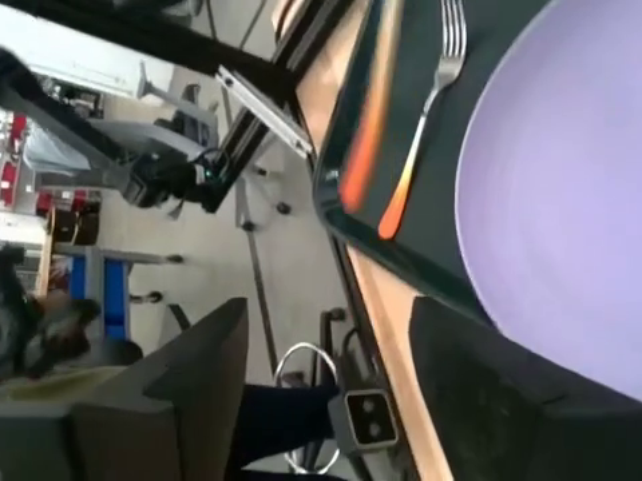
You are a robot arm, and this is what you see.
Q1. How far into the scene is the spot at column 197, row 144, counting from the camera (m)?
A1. About 2.066 metres.

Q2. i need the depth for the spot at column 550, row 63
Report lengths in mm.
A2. That's 291 millimetres.

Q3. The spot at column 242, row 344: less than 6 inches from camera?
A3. yes

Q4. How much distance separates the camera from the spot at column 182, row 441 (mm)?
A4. 62 millimetres, roughly.

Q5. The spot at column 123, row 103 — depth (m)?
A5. About 4.721 metres.

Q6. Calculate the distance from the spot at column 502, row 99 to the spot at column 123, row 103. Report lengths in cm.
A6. About 521.8 centimetres.

